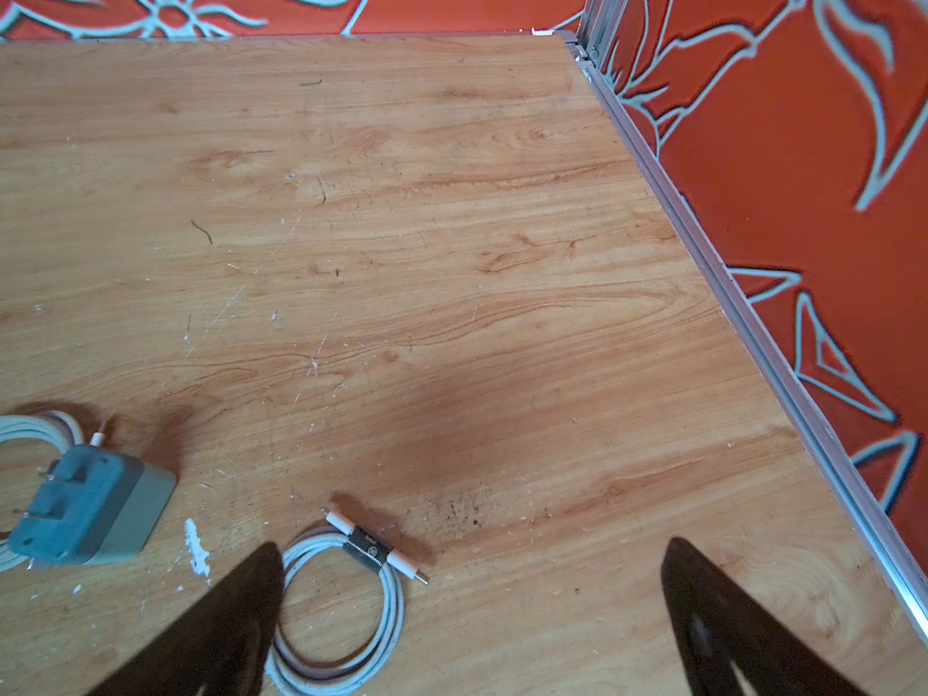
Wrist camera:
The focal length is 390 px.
Query: If the hand keeps moving straight where it points, how far until the fingertips are level with the teal cube adapter? Roughly is fine.
Result: 51 mm
Query: Exercise: find the lateral displacement from the fingertips to the teal cube adapter. Roughly is fine.
Result: Left 159 mm
